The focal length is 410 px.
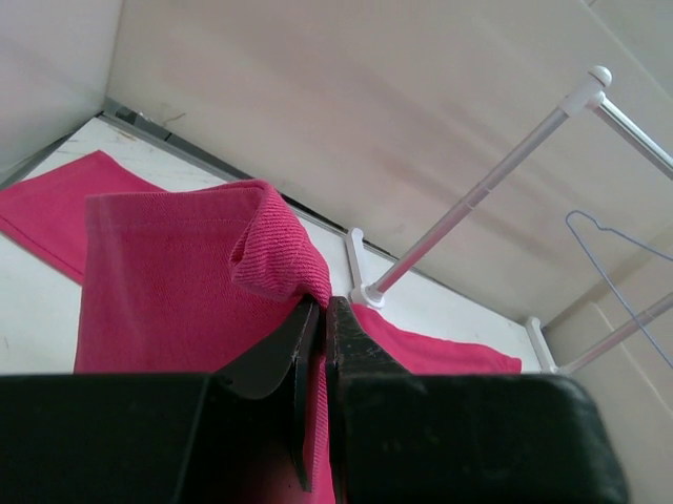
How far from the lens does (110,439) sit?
3.0 cm

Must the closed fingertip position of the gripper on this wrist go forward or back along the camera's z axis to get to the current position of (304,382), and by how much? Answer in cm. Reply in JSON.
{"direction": "back", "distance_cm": 5.9}

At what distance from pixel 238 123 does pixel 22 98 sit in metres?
0.323

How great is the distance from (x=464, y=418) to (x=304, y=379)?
63 millimetres

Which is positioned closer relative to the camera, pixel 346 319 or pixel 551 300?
pixel 346 319

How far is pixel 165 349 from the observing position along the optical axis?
0.167 meters

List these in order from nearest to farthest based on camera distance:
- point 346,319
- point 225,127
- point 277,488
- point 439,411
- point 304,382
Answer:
point 439,411
point 277,488
point 304,382
point 346,319
point 225,127

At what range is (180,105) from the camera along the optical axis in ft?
2.384

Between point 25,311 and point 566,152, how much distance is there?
88.9 cm

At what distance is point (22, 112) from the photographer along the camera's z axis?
52.6 cm

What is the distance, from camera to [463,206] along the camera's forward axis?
23.69 inches

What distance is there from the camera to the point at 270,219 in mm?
129

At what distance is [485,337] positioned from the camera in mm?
902

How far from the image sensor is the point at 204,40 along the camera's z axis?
0.658 meters

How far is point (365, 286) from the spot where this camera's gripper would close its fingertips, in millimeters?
577

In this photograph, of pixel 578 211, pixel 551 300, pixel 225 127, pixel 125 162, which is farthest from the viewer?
pixel 551 300

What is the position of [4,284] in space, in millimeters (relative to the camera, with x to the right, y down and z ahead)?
(-343, 27, 417)

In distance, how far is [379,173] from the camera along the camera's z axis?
2.693 ft

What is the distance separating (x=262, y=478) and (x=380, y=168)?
786 mm

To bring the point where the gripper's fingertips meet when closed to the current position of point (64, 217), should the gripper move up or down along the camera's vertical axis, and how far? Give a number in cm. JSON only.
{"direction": "up", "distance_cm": 6.6}

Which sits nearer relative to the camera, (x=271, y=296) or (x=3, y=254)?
(x=271, y=296)

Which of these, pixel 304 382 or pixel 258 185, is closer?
pixel 304 382

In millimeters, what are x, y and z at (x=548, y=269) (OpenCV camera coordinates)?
(506, 27, 990)

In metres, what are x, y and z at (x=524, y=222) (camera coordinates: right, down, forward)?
(0.406, -0.079, 0.901)

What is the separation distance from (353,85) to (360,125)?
0.239 ft

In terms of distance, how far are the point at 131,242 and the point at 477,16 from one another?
0.678 metres

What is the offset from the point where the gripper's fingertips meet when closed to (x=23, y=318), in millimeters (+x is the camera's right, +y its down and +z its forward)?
(-308, 44, 255)
